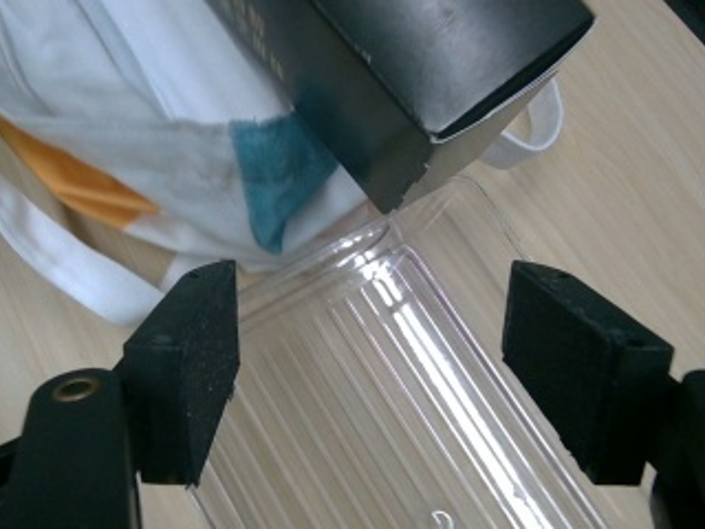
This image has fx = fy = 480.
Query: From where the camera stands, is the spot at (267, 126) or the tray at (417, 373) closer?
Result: The nearer one is the spot at (267, 126).
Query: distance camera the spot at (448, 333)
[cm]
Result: 26.6 cm or so.
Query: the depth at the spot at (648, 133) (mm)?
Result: About 353 mm.
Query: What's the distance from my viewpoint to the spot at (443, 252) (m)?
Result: It's 0.283 m away.
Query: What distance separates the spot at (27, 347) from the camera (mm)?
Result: 218 mm, roughly.
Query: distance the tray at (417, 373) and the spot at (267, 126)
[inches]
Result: roughly 6.0 in
